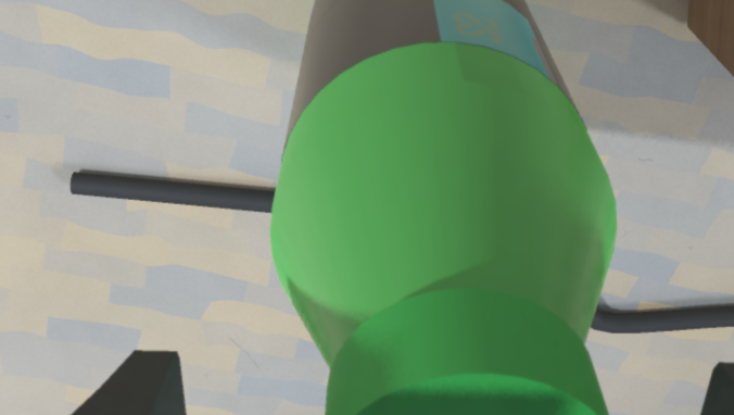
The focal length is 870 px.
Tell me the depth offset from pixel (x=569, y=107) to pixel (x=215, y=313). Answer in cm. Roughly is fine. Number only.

14

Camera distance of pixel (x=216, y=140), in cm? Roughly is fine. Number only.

23

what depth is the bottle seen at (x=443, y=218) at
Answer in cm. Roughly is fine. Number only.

10

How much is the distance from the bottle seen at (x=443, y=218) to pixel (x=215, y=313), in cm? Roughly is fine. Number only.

17

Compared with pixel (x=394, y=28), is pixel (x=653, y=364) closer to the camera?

No.

